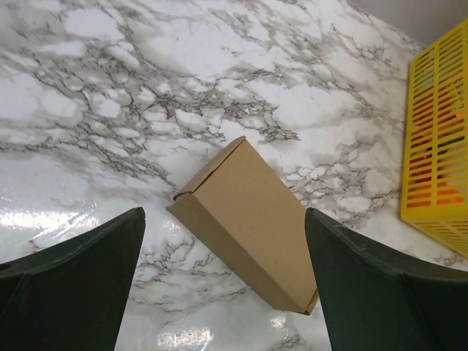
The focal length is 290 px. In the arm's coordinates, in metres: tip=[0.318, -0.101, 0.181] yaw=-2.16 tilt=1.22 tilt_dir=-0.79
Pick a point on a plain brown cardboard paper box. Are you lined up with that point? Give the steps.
Plain brown cardboard paper box: pixel (236, 205)
Spot straight below the gripper: (152, 239)
Gap right in the image ≈ 0.067 m
Gap up in the image ≈ 0.031 m
Image right, in the arm's axes = (cos(yaw), sin(yaw)) = (cos(-2.16), sin(-2.16)) = (-0.556, -0.831)
Image up, in the arm's axes = (-sin(yaw), cos(yaw)) = (0.831, -0.556)
Move = gap right × image right + gap up × image up = 0.067 × (-0.556, -0.831) + 0.031 × (0.831, -0.556) = (-0.011, -0.073) m
Target = tip + move = (0.318, -0.101) + (-0.011, -0.073) = (0.307, -0.174) m
Distance to move = √((-0.011)² + (-0.073)²) = 0.074 m
Lined up (within 0.02 m)? 0.074 ≥ 0.02, so no
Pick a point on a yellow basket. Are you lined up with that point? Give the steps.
Yellow basket: pixel (434, 195)
Spot straight below the gripper: (152, 239)
Gap right in the image ≈ 0.405 m
Gap up in the image ≈ 0.075 m
Image right, in the arm's axes = (cos(yaw), sin(yaw)) = (cos(-2.16), sin(-2.16)) = (-0.556, -0.831)
Image up, in the arm's axes = (-sin(yaw), cos(yaw)) = (0.831, -0.556)
Move = gap right × image right + gap up × image up = 0.405 × (-0.556, -0.831) + 0.075 × (0.831, -0.556) = (-0.163, -0.378) m
Target = tip + move = (0.318, -0.101) + (-0.163, -0.378) = (0.155, -0.479) m
Distance to move = √((-0.163)² + (-0.378)²) = 0.412 m
Lined up (within 0.02 m)? 0.412 ≥ 0.02, so no
